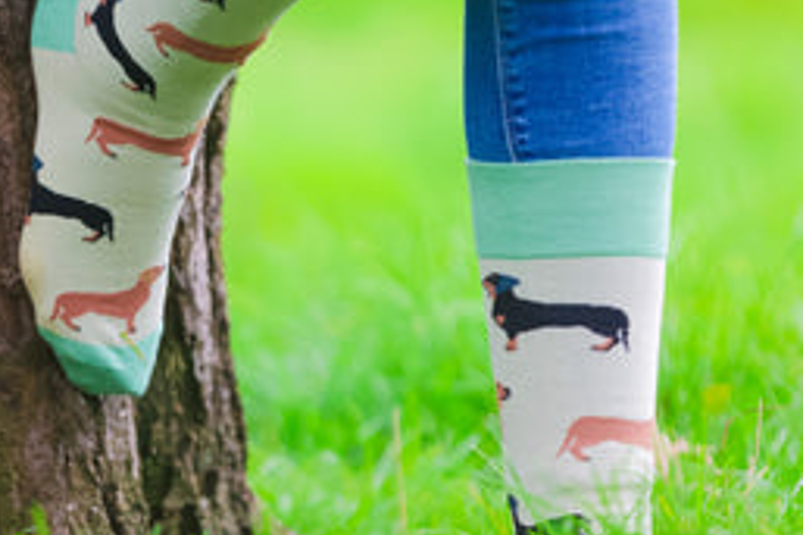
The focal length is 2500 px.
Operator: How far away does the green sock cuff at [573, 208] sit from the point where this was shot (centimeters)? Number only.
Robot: 132.4
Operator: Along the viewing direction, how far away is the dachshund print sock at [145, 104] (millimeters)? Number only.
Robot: 1329
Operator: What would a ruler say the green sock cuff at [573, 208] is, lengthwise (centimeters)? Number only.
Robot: 10.4
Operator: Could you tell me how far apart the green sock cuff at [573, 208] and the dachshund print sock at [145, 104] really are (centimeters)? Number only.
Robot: 23.3
